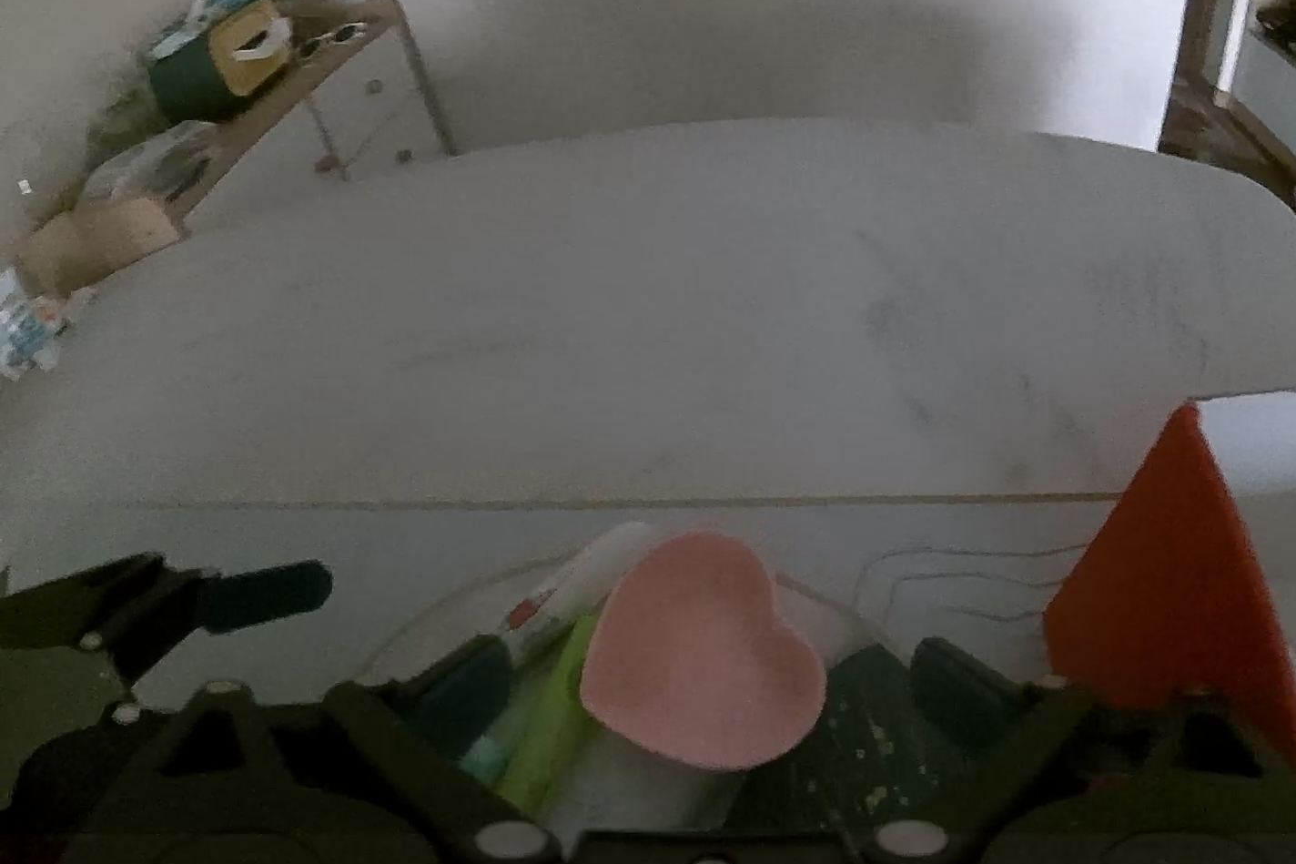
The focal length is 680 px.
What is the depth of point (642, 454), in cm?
24.4
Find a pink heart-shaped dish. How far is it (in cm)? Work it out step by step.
Location: (694, 668)
Edges: (607, 602), (821, 709)
Span in pixels = √((821 - 607)² + (709 - 602)²) = 239 px
True span ≈ 6.7 cm
Distance = focal length × true span / span in pixels = 680 × 6.7 / 239 = 19.1 cm
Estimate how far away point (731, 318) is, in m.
0.279
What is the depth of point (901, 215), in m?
0.307
